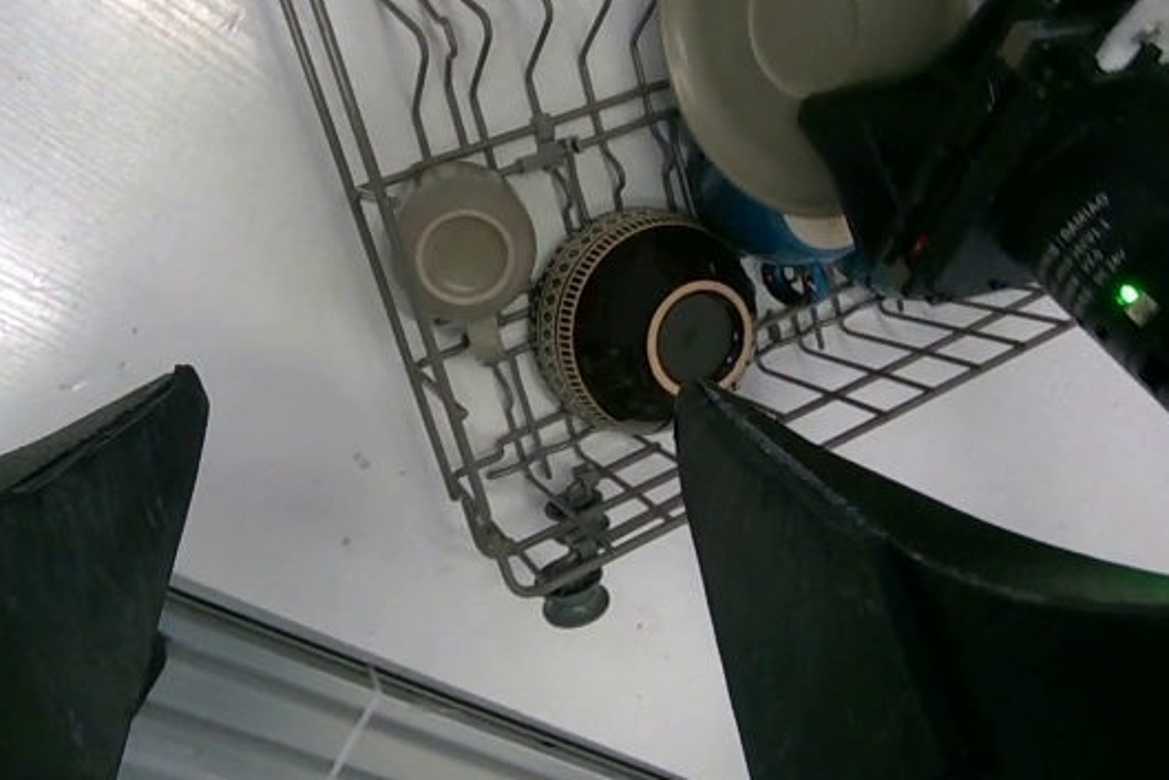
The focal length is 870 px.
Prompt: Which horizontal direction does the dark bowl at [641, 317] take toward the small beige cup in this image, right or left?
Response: left

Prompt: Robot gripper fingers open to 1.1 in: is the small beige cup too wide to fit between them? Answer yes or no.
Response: yes

